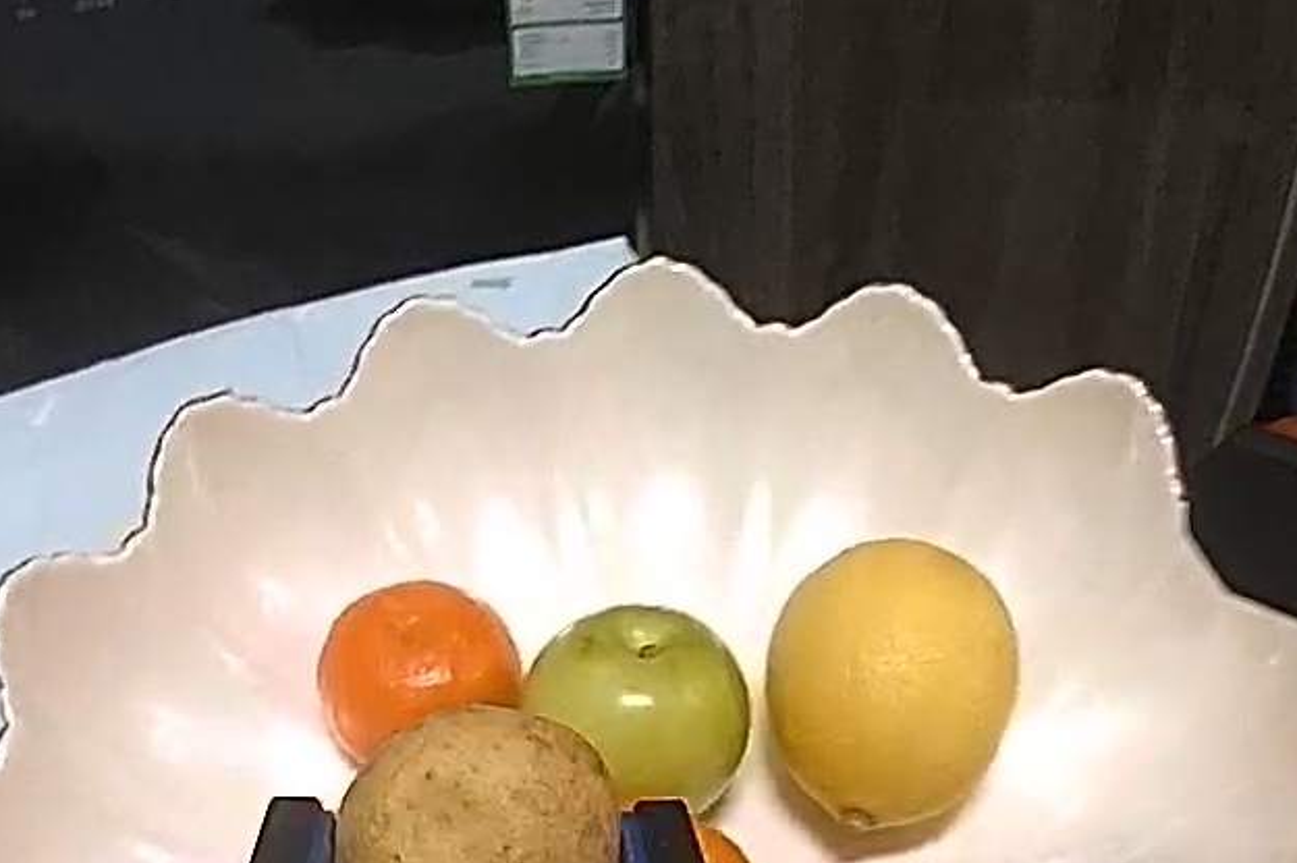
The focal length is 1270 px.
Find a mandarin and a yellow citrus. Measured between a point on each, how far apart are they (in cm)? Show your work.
Mandarin: pixel (416, 662), depth ≈ 27.0 cm
Yellow citrus: pixel (889, 679), depth ≈ 23.6 cm
Difference in the image plane ≈ 9.3 cm
Depth difference = 27.0 - 23.6 = 3.4 cm
Total distance = sqrt(difference in the image plane^2 + depth difference^2) = sqrt(9.3^2 + 3.4^2) = 9.9 cm
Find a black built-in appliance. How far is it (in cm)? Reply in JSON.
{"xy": [73, 77], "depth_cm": 45.5}
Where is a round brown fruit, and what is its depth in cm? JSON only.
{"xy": [478, 843], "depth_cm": 10.7}
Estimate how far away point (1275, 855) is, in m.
0.209
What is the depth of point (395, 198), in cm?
49.9
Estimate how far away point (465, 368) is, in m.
0.317
